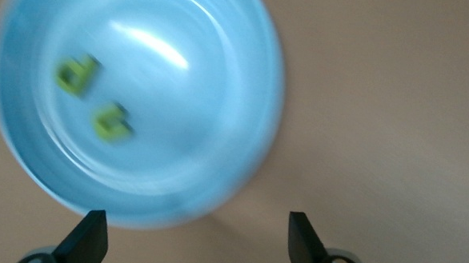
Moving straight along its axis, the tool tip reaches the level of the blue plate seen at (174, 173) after 59mm.
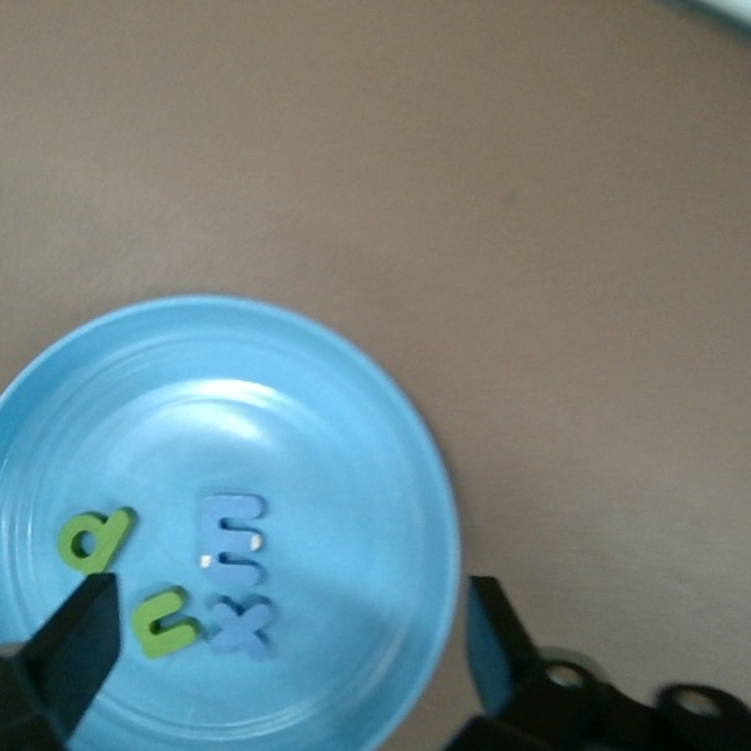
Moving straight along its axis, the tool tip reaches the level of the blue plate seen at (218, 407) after 95mm.
